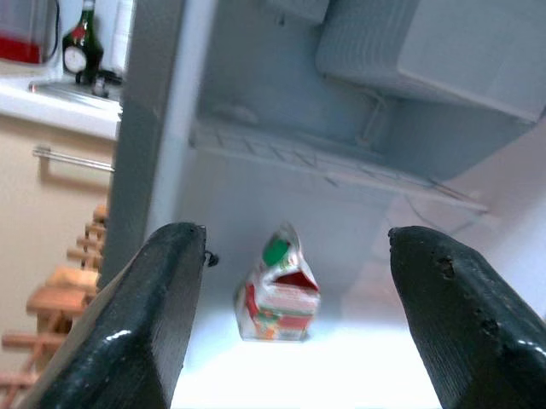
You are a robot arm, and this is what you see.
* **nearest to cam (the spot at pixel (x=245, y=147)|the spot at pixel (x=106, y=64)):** the spot at pixel (x=245, y=147)
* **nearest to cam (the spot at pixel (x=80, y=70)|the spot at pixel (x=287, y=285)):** the spot at pixel (x=287, y=285)
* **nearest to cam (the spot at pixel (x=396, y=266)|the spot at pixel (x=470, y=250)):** the spot at pixel (x=470, y=250)
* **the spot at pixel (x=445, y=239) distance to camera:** 81 millimetres
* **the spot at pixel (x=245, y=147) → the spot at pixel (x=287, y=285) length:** 142 millimetres
